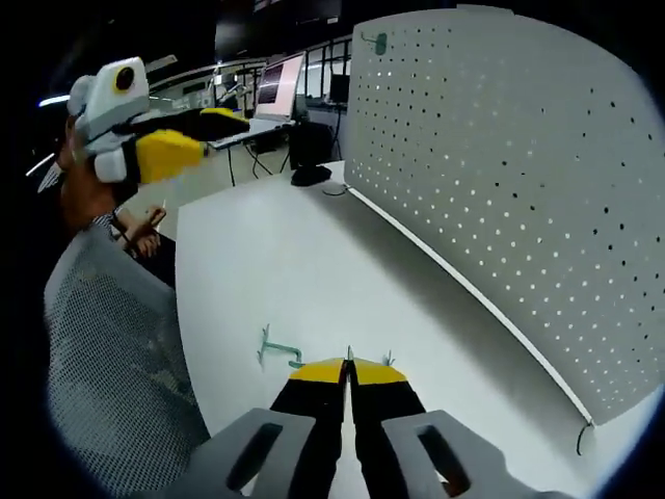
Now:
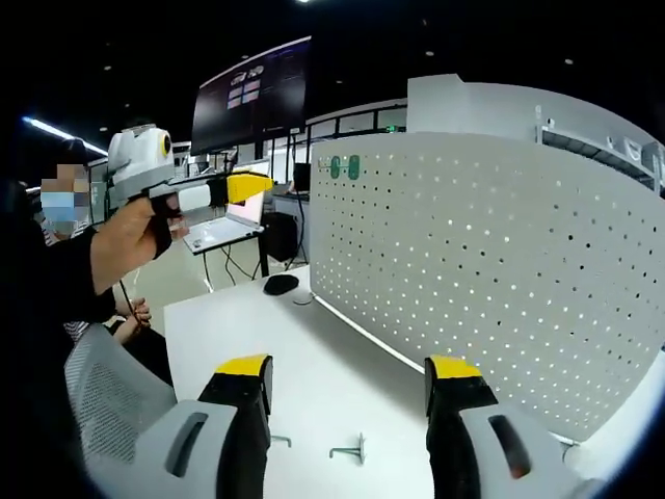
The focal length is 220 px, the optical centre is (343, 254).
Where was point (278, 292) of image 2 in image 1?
[308, 183]
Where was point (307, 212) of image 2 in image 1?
[343, 118]
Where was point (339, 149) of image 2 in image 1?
[384, 25]
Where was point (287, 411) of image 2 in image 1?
[303, 315]
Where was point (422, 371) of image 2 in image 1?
[467, 286]
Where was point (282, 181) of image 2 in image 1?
[316, 95]
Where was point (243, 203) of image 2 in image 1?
[273, 100]
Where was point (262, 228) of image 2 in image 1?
[293, 121]
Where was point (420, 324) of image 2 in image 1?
[475, 223]
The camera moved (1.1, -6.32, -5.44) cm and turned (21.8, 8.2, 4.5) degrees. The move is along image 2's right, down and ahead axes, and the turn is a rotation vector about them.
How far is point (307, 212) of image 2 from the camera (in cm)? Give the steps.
Same point in image 1: (343, 118)
Lens distortion: too large to triangulate
Depth by eye ≈ 254.4 cm
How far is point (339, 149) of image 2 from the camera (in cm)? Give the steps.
Same point in image 1: (384, 25)
Lens distortion: too large to triangulate
Depth by eye ≈ 37.1 cm
